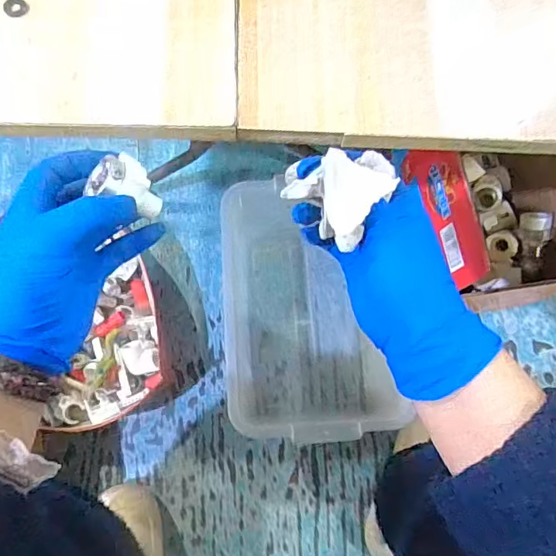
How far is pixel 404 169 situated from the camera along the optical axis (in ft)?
2.506

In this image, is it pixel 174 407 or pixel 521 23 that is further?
pixel 174 407

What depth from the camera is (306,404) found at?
762 millimetres

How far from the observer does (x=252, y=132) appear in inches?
14.81

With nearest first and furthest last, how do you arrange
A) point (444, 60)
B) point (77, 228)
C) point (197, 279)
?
point (77, 228)
point (444, 60)
point (197, 279)

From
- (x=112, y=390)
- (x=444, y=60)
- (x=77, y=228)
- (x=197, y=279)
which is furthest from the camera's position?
(x=197, y=279)

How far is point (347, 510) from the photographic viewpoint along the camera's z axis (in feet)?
2.370

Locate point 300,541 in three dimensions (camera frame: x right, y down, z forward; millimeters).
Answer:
(31, 371, 707)

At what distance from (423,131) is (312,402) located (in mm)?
485

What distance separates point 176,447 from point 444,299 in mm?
574

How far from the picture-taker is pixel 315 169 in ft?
0.961

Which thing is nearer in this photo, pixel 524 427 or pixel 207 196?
pixel 524 427

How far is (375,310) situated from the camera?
0.284 meters

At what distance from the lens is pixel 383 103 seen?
15.35 inches

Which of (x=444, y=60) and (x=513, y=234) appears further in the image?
(x=513, y=234)

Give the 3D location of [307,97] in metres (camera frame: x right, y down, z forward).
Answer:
(0.023, -0.138, 0.384)

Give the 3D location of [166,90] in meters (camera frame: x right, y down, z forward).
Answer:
(-0.084, -0.143, 0.382)

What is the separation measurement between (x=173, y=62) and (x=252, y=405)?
0.515 metres

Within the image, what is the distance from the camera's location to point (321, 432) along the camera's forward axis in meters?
0.594

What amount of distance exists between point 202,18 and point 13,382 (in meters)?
0.309

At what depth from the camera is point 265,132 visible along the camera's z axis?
37.7cm

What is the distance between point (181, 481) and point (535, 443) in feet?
1.919

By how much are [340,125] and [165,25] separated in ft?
0.524
